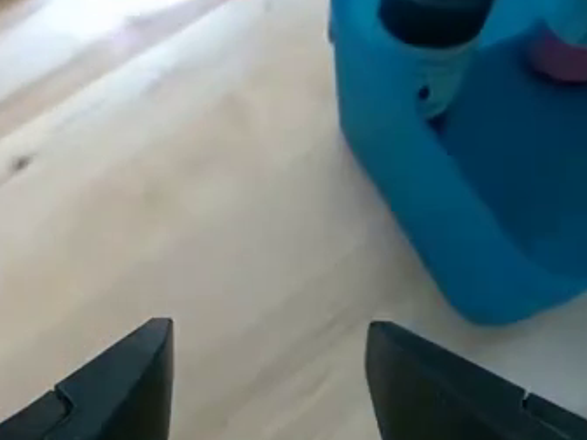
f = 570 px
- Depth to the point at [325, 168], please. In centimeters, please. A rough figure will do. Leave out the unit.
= 23
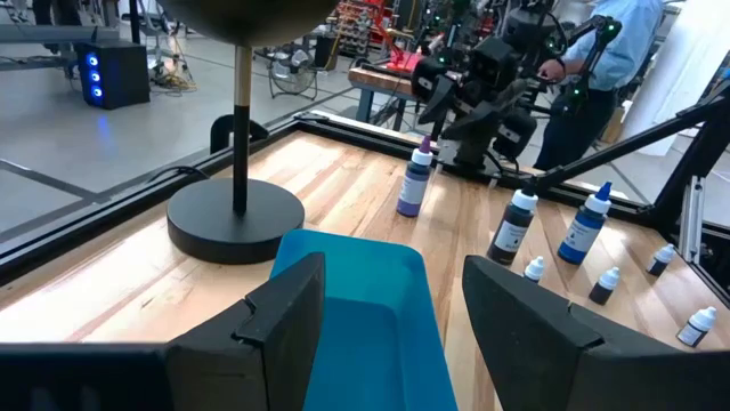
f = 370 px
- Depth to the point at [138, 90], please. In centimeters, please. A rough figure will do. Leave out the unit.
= 348
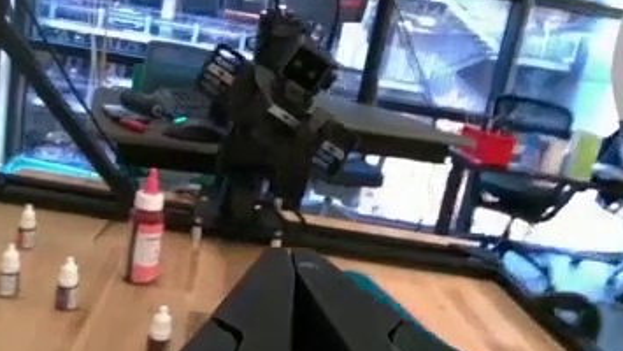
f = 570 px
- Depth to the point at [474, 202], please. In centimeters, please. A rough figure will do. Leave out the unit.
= 324
